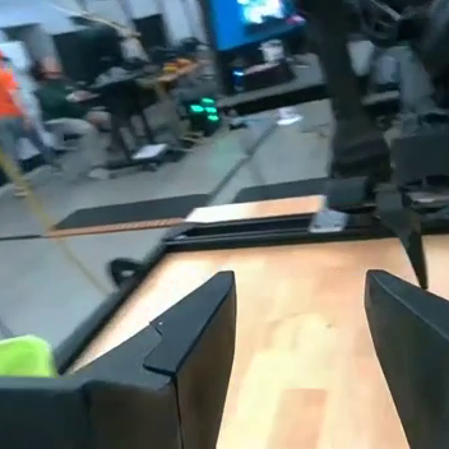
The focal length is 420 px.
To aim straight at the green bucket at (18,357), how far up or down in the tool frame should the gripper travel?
down 22.5 centimetres
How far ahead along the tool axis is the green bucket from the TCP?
26.0 centimetres
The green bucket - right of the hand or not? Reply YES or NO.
NO
